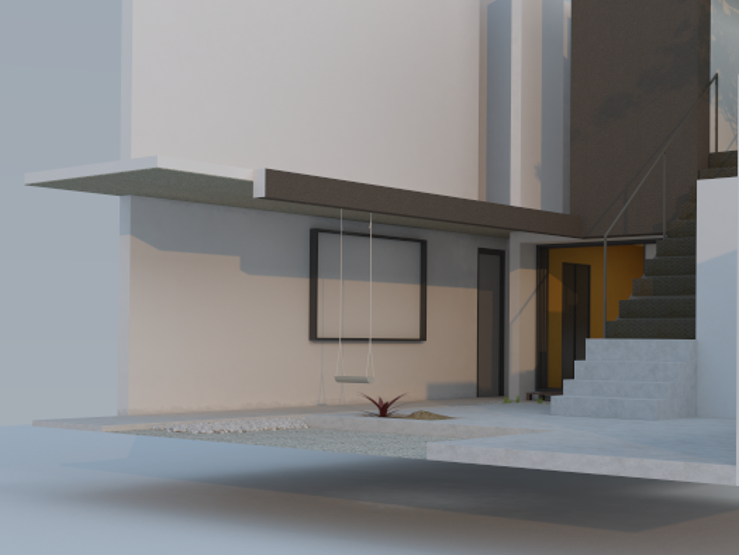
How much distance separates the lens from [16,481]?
12951mm

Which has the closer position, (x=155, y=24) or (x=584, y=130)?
(x=155, y=24)

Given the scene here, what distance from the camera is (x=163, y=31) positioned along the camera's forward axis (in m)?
13.0

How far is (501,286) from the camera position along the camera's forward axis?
17.1 metres

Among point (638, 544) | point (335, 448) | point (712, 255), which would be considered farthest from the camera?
point (712, 255)

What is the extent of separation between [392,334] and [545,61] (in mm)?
4305

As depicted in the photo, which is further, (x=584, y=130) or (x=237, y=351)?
(x=584, y=130)

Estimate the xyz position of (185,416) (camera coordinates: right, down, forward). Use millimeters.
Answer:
(-1804, 1368, 12412)

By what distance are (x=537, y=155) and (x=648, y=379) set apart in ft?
18.2

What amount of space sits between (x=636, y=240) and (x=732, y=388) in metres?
4.26

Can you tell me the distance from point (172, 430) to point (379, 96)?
19.2ft

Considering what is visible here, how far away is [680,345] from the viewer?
37.6 feet

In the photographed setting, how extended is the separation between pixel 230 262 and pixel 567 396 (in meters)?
4.08

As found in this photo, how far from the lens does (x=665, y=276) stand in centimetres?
1282

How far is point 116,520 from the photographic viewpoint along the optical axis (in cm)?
1011

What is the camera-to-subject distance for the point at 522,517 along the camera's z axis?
10137 millimetres

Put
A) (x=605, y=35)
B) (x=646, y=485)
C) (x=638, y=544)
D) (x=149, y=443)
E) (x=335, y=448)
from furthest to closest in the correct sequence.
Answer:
(x=149, y=443) > (x=605, y=35) > (x=646, y=485) > (x=335, y=448) > (x=638, y=544)

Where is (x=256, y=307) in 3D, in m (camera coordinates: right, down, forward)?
(-1.22, 0.34, 13.81)

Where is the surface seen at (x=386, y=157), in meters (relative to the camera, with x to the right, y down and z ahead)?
(0.22, -1.48, 15.42)

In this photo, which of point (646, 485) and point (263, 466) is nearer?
point (646, 485)

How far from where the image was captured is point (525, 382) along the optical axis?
16048mm

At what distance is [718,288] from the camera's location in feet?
37.4

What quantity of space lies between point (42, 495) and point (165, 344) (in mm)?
1985
